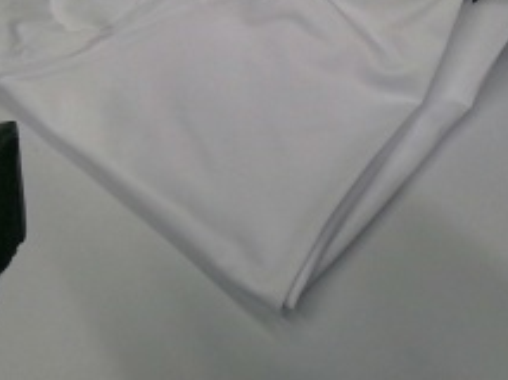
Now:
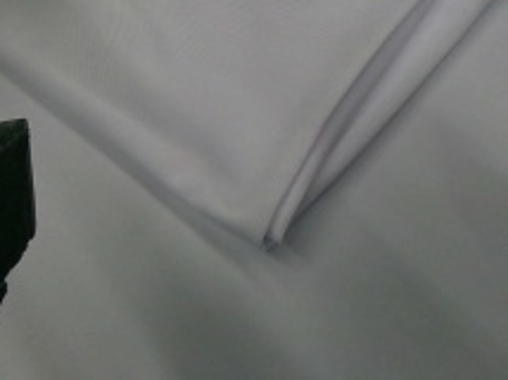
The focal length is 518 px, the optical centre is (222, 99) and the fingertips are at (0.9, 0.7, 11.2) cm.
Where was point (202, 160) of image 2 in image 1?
[239, 248]
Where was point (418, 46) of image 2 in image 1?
[390, 170]
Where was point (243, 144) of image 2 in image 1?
[267, 237]
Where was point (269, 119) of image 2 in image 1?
[286, 220]
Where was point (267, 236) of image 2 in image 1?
[284, 305]
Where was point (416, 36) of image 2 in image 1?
[388, 163]
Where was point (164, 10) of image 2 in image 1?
[207, 132]
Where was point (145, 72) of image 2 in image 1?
[195, 180]
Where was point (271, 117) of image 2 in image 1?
[287, 218]
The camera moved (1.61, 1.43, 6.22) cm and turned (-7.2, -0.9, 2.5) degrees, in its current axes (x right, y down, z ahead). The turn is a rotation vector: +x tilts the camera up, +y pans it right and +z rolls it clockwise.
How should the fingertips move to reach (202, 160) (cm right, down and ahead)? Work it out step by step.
Same point in image 1: (239, 248)
Lens distortion: small
Corrected for the turn = (239, 248) rotated by (7.2, 0.9, -2.5) degrees = (251, 179)
Disparity in x = 251 - 202 = 49 px
Pixels from centre = 251 - 222 = 29 px
Depth = (focal length × move right - pixels from centre × move ahead) / disparity = (518 × 1.61 - 29 × 6.22) / 49 = (833.98 - 180.38) / 49 = 653.6 / 49 = 13.3 cm
Right of the camera = (x - centre x) × depth / focal length = (202 - 222) × 13.3 / 518 = -0.5 cm
Down from the camera = (y - centre y) × depth / focal length = (160 - 99) × 13.3 / 518 = 1.6 cm
Offset = (right, down, depth) - fingertips = (-0.5, 1.6, 13.3) - (0.9, 0.7, 11.2) = (-1.4, 0.9, 2.1) cm
Between the fingers? no
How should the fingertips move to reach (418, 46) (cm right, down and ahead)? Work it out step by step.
Same point in image 1: (390, 170)
Lens distortion: small
Corrected for the turn = (390, 170) rotated by (7.2, 0.9, -2.5) degrees = (399, 97)
Disparity in y = 97 - 46 = 51 px
Pixels from centre = 97 - 99 = -2 px
Depth = (focal length × move down - pixels from centre × move ahead) / disparity = (518 × 1.43 - (-2) × 6.22) / 51 = (740.74 - (-12.44)) / 51 = 753.18 / 51 = 14.8 cm
Right of the camera = (x - centre x) × depth / focal length = (418 - 222) × 14.8 / 518 = 5.6 cm
Down from the camera = (y - centre y) × depth / focal length = (46 - 99) × 14.8 / 518 = -1.5 cm
Offset = (right, down, depth) - fingertips = (5.6, -1.5, 14.8) - (0.9, 0.7, 11.2) = (4.7, -2.2, 3.6) cm
Between the fingers? no
